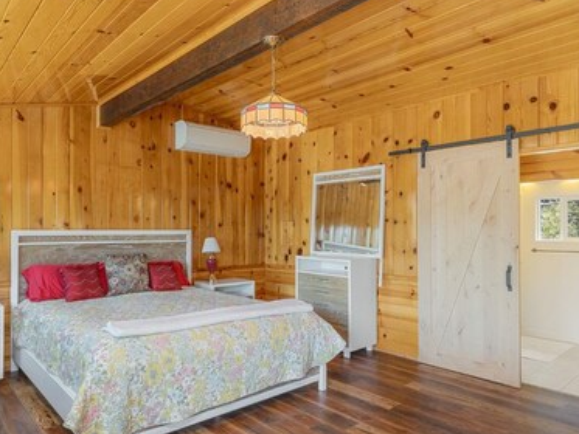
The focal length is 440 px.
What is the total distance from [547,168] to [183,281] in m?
4.26

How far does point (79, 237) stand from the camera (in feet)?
13.8

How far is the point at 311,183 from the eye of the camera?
544 cm

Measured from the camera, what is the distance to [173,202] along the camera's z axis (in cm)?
498

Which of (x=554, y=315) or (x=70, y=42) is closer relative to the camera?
(x=70, y=42)

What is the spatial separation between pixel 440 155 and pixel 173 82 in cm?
255

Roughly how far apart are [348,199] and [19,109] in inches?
135

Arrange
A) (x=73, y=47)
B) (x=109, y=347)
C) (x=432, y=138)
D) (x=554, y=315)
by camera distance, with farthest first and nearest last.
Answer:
(x=554, y=315), (x=432, y=138), (x=73, y=47), (x=109, y=347)

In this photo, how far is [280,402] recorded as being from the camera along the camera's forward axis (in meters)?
3.24

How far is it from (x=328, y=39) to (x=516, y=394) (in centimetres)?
307

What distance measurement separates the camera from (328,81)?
4029 millimetres

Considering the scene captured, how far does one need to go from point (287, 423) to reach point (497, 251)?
92.1 inches

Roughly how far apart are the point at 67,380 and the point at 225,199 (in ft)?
10.6

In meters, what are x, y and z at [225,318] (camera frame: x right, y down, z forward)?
(-0.43, 0.68, 2.88)

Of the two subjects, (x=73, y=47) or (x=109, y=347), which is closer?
(x=109, y=347)

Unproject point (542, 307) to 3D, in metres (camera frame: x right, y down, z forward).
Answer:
(3.02, 1.11, 5.66)

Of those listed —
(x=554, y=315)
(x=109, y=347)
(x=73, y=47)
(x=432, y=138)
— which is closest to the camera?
(x=109, y=347)

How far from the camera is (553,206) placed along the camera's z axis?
568cm

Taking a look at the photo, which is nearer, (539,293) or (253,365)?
(253,365)

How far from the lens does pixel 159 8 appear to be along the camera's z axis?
245 centimetres

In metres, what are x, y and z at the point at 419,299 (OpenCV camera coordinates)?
(1.25, 0.82, 4.47)

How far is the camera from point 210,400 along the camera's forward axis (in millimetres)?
2652

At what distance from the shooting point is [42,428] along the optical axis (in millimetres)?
2663
